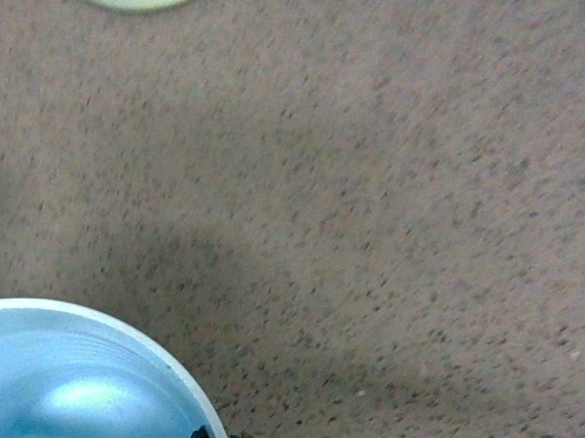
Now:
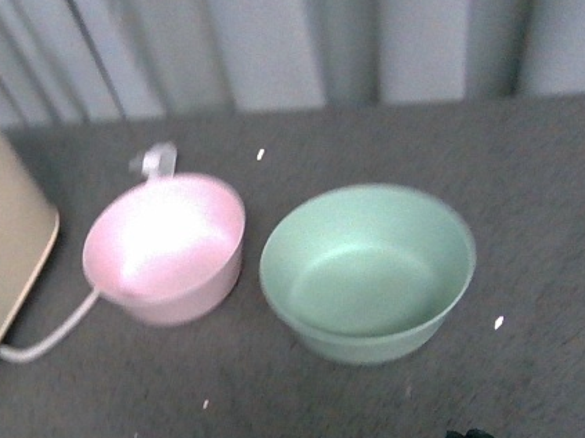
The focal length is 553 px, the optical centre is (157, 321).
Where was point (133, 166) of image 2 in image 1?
out of view
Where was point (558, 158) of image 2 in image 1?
out of view
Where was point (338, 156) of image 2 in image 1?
out of view
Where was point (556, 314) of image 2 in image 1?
out of view
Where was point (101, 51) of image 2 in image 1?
out of view
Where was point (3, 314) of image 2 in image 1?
out of view
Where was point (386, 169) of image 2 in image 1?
out of view
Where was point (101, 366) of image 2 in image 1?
out of view
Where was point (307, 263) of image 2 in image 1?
out of view
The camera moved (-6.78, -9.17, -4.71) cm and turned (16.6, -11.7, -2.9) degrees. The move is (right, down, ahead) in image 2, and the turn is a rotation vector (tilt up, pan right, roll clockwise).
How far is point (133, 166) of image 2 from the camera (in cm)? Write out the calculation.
In image 1: out of view, so can't triangulate
Depth by eye ≈ 51.6 cm
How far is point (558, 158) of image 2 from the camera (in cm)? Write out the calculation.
In image 1: out of view, so can't triangulate
Depth by eye ≈ 37.5 cm
